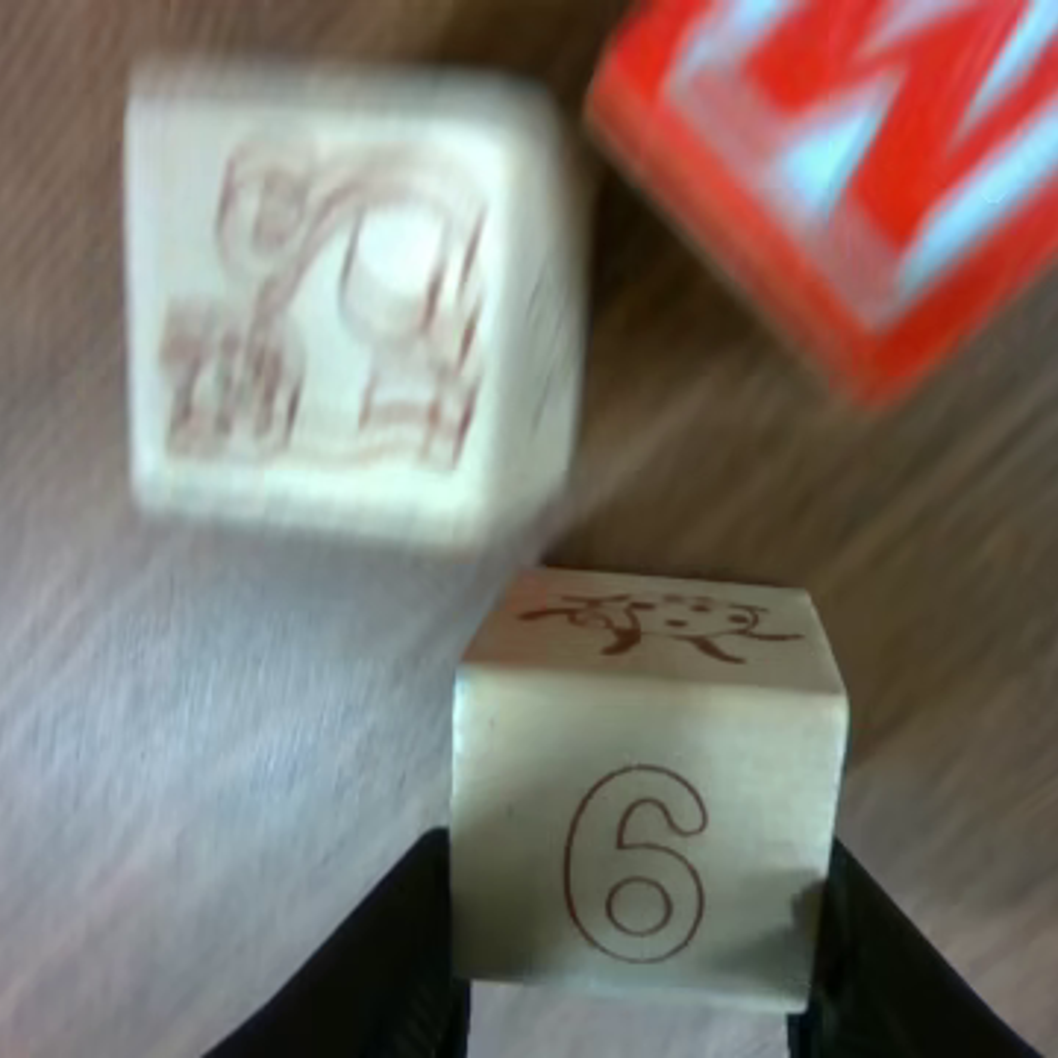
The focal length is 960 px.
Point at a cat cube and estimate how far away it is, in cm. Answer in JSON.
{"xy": [357, 195], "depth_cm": 6.6}
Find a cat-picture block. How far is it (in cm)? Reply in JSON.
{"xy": [650, 709], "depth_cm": 7.6}
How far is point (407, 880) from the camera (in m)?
0.08
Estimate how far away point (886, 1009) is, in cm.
6.1
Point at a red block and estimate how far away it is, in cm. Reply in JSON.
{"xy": [886, 145], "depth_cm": 6.1}
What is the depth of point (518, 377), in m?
0.07
